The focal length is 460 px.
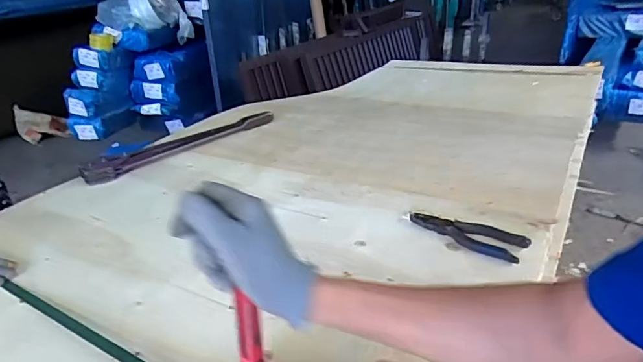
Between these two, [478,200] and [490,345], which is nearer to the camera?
[490,345]

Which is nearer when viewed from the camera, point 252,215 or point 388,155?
point 252,215

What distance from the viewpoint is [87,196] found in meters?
1.013

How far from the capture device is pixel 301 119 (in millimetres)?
1381

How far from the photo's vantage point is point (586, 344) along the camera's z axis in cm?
35.0

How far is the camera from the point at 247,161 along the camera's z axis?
3.707 feet

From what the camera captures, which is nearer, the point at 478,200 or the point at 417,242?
the point at 417,242

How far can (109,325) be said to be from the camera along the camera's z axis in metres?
0.649

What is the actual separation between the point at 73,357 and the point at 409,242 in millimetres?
505

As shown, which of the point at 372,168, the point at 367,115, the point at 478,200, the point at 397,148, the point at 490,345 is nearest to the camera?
the point at 490,345

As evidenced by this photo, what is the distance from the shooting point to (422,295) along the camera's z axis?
0.382 metres

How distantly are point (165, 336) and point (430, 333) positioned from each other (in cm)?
39.2

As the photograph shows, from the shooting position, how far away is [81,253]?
0.812 meters

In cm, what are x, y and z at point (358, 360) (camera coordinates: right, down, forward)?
(4.3, 21.0, 54.1)

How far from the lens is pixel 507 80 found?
2.196 m

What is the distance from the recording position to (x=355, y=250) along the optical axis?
0.758 m

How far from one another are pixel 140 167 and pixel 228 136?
253mm

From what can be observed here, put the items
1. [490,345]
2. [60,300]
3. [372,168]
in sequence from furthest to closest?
1. [372,168]
2. [60,300]
3. [490,345]

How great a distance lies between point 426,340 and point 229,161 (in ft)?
2.737

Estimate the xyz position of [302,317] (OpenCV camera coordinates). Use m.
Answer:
(-0.016, 0.111, 0.375)

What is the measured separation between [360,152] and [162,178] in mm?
466

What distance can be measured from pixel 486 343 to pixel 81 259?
695 mm

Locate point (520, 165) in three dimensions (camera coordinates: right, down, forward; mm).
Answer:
(419, -32, 973)
